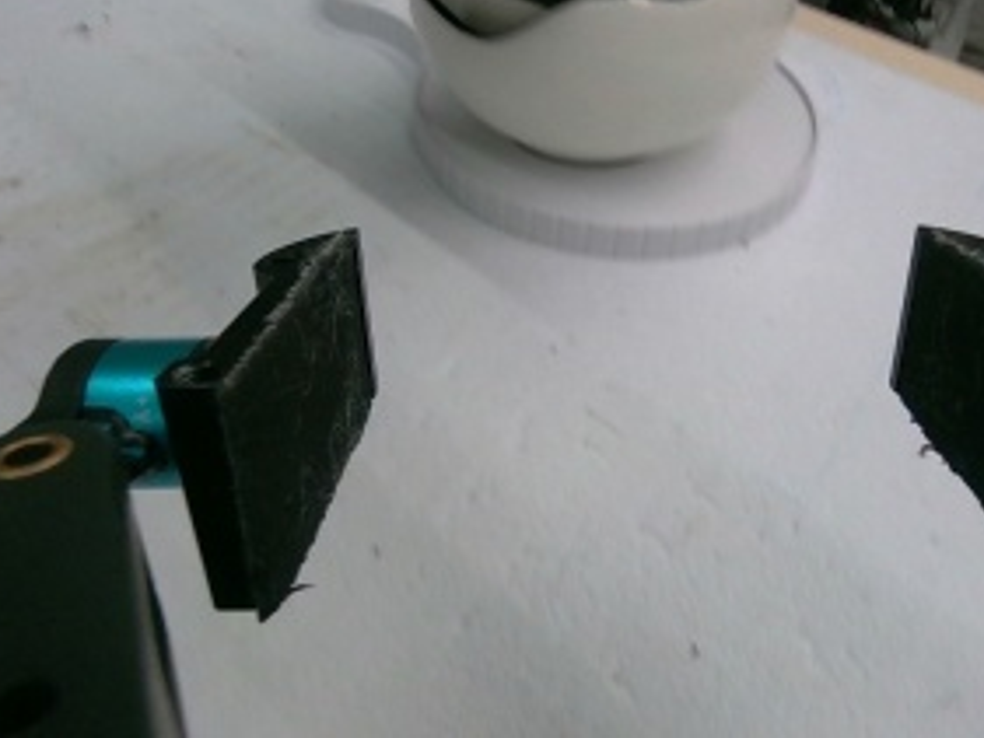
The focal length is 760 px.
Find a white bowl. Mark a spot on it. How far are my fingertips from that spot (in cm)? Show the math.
Where the fingertips would meet: pixel (633, 362), depth ≈ 11.2 cm
White bowl: pixel (607, 78), depth ≈ 22.8 cm
Ahead = object depth − fingertip depth = 22.8 − 11.2 = 11.6 cm
Right of the fingertips ≈ 0.1 cm
Down from the fingertips ≈ -7.8 cm
Straight-line distance = √(ahead² + right² + down²) = √(11.6² + 0.1² + (-7.8)²) = 14.0 cm
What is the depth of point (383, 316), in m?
0.242
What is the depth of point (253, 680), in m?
0.167
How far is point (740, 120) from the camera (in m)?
0.308
